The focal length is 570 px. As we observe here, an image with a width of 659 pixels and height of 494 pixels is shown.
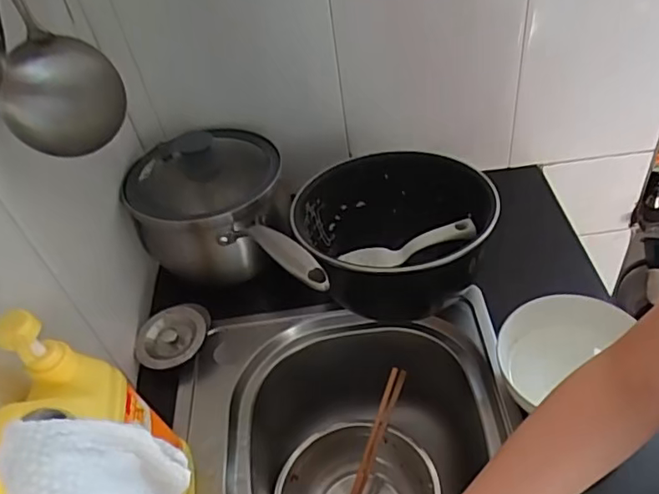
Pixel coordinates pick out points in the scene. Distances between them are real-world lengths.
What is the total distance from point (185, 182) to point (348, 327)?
26.1cm

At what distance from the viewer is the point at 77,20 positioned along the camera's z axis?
672 millimetres

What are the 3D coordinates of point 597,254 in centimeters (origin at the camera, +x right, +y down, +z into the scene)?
(50.4, 1.3, 101.4)

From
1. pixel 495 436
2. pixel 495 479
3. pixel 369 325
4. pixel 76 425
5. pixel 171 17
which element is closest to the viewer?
pixel 76 425

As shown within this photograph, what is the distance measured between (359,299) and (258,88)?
2.020 ft

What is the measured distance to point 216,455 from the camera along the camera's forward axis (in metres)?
0.590

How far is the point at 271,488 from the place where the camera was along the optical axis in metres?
0.666

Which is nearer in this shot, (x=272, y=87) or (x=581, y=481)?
(x=581, y=481)

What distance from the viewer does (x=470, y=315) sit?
681 millimetres

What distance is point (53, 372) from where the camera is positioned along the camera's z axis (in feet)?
1.428

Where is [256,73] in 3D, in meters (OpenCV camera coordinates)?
(-0.126, -0.312, 1.081)

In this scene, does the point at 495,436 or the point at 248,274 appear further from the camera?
the point at 248,274

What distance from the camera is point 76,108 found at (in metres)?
0.479

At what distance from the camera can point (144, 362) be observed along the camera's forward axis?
0.664 m

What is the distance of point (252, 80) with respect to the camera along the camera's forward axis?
1102 millimetres

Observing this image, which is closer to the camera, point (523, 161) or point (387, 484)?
point (387, 484)

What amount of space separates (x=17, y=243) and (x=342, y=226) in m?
0.390

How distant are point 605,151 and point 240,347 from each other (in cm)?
67.2

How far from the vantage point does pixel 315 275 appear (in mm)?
540

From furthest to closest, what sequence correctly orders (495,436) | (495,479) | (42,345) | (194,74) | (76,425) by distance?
(194,74)
(495,436)
(42,345)
(495,479)
(76,425)

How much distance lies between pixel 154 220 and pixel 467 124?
863 mm

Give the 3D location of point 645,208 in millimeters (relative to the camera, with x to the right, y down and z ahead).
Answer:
(560, -70, 953)

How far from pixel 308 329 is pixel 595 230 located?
59.8 cm
